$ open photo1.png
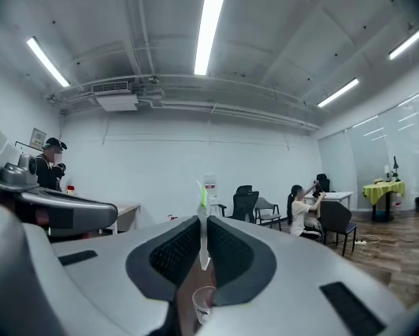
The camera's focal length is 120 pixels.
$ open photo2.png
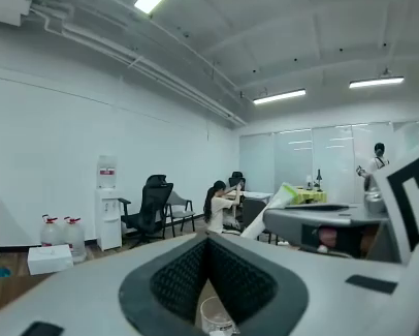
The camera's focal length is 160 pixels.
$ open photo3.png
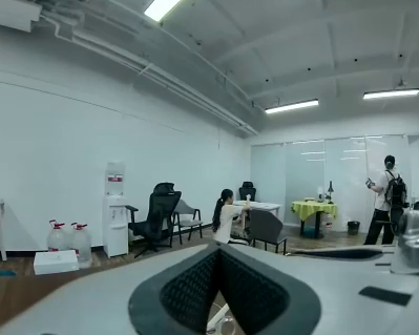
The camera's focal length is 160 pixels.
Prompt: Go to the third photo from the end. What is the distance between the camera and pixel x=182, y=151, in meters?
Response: 2.99 m from the camera.

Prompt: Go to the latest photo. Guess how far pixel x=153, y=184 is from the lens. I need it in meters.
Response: Estimated at 3.08 m.

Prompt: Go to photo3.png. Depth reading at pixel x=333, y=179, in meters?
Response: It's roughly 3.65 m from the lens.

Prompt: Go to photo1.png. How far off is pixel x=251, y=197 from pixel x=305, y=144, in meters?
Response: About 3.67 m.

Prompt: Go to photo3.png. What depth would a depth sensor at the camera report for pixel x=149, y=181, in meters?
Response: Approximately 3.01 m.

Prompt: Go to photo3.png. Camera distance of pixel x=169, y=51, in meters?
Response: The depth is 2.83 m.

